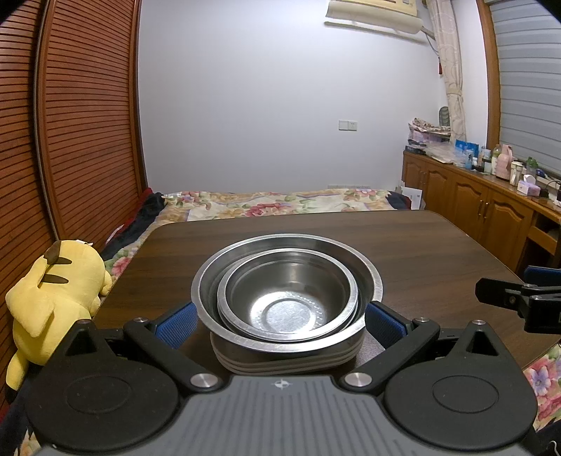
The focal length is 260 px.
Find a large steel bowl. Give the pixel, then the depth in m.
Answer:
(364, 273), 0.257 m

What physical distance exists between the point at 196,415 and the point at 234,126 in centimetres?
233.3

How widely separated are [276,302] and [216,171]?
2.178 m

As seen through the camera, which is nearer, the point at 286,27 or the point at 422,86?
the point at 286,27

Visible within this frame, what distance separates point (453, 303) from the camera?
0.296 m

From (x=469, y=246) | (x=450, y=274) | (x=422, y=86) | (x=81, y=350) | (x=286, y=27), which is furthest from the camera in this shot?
(x=422, y=86)

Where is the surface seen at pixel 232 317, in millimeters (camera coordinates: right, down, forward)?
(-46, 67, 225)

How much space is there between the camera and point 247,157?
87.35 inches

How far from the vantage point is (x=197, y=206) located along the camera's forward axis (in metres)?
1.390

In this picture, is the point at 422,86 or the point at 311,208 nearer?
the point at 311,208

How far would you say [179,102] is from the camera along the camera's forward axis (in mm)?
1939

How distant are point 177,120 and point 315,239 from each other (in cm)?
225.1

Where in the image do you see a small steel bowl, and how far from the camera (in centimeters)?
(287, 296), 29.0 centimeters

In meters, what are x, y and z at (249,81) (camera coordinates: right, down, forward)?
(-0.291, -1.388, 1.917)

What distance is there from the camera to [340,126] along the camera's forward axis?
214.1 cm

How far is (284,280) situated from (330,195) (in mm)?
1348

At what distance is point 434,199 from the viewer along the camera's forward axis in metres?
1.853

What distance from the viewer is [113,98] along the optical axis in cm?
89.7

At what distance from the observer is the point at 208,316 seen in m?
0.204
